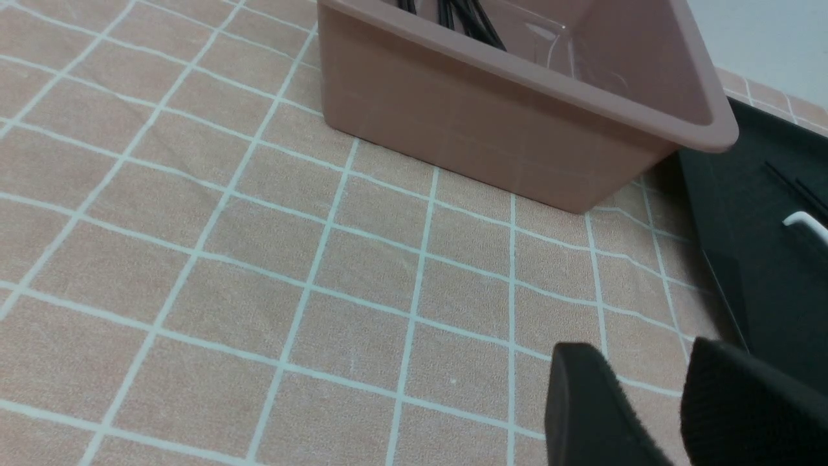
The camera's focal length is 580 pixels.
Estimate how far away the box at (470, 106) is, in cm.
29.7
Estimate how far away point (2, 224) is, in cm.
22.0
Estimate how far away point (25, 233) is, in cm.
22.1
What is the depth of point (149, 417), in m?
0.19
